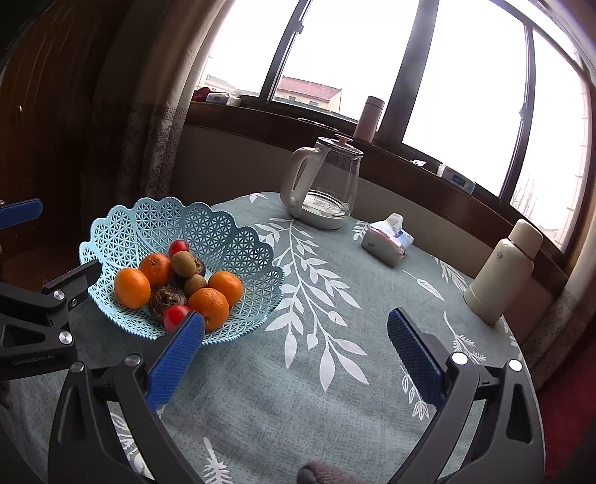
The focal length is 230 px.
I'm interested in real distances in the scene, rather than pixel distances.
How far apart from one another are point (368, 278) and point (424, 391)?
31.7 centimetres

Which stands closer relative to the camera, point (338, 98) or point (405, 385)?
point (405, 385)

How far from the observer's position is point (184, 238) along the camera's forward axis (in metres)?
0.28

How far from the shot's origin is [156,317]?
0.17 meters

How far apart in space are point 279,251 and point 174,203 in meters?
0.18

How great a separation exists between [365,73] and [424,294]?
2.719ft

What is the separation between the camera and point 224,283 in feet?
0.72

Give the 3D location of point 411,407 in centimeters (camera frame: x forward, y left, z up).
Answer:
(18.1, -12.6, -17.7)

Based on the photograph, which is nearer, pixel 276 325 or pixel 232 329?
pixel 232 329

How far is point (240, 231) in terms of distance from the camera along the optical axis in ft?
0.98

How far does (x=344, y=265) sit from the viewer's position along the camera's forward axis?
0.39m

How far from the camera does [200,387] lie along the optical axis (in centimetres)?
14.9

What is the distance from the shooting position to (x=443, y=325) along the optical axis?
0.32 meters

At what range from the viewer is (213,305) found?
18.4 centimetres

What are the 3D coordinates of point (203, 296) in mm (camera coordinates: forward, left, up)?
(185, 81, -44)

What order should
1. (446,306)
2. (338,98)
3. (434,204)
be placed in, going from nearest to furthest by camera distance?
(446,306), (434,204), (338,98)

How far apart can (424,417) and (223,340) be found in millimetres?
230

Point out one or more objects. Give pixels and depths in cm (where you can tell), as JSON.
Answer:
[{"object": "flask", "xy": [503, 272]}, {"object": "kettle", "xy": [324, 179], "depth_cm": 47.9}, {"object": "tissue pack", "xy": [387, 238], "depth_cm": 45.1}]
